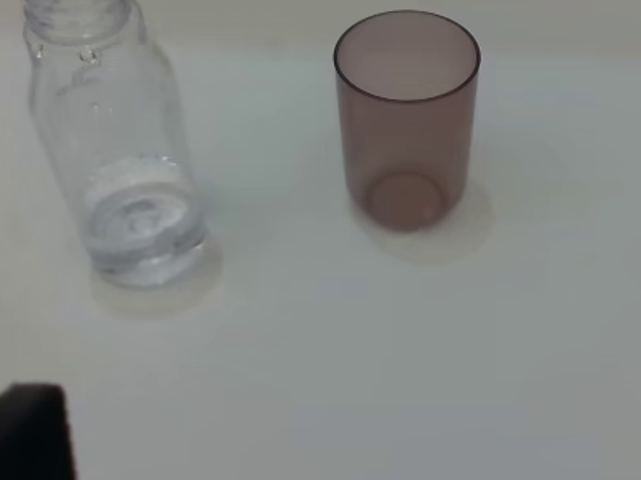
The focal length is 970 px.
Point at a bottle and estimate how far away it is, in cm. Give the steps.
Position in the image: (109, 128)
Edge pixels: (38, 140), (179, 111)
Apparent size = sqrt((179 - 38)^2 + (140 - 111)^2) = 144 px
True size ≈ 6.2 cm
Distance from the camera = focal length * true size / apparent size = 970 * 6.2 / 144 = 41.8 cm
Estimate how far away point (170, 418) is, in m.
0.45
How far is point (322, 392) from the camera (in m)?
0.46
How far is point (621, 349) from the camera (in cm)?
47.6
